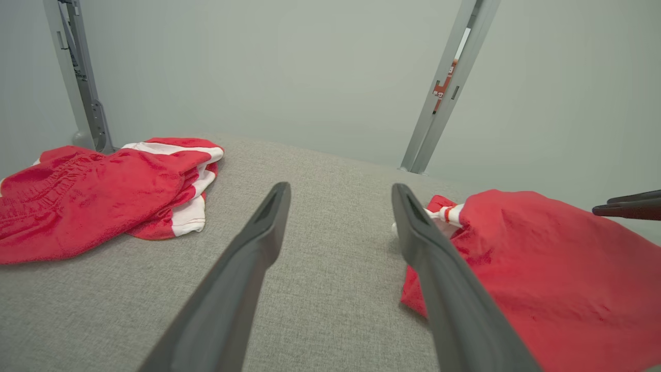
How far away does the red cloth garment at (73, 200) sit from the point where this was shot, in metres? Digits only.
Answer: 0.224
